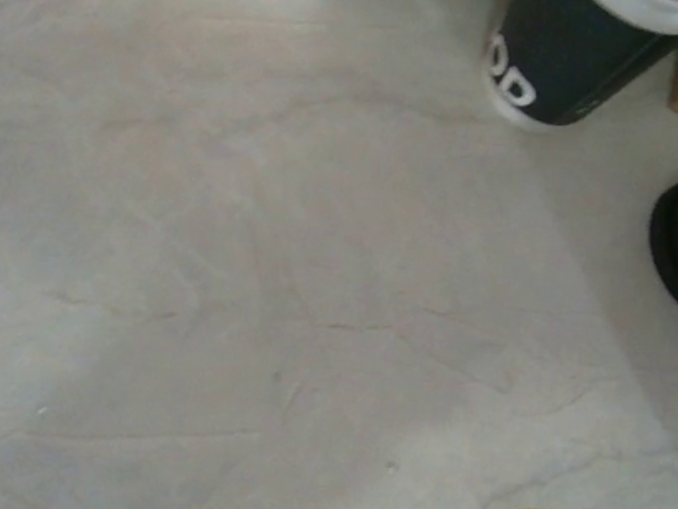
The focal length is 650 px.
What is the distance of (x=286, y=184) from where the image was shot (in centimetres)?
30.2

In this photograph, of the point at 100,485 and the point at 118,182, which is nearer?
the point at 100,485

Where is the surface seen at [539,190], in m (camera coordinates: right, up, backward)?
(0.104, 0.033, -0.335)

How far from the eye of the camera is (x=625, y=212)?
344 mm

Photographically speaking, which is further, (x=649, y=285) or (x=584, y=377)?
(x=649, y=285)

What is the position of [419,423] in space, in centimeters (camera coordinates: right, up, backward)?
(3.5, -7.3, -27.3)

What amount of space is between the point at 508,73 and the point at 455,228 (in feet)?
0.270

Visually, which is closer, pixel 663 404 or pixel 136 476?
pixel 136 476

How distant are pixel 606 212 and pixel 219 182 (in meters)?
0.200

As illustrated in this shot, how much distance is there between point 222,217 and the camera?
11.36 inches

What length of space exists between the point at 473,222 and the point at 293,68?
0.116m

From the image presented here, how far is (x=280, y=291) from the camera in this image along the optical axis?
282 millimetres

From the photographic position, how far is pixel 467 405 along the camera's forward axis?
0.924 ft

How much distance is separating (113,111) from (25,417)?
136mm

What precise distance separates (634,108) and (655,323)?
5.13 inches

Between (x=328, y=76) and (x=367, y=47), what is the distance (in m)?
0.031

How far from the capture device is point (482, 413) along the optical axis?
0.925 feet

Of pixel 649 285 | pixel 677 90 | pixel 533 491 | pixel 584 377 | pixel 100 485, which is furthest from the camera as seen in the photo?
pixel 677 90

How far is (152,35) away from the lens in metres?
0.315

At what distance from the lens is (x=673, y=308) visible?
32.8 cm

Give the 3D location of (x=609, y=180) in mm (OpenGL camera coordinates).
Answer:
(146, 40, -349)

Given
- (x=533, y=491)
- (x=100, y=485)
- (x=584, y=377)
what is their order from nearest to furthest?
1. (x=100, y=485)
2. (x=533, y=491)
3. (x=584, y=377)

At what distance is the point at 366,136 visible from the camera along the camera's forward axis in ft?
1.056
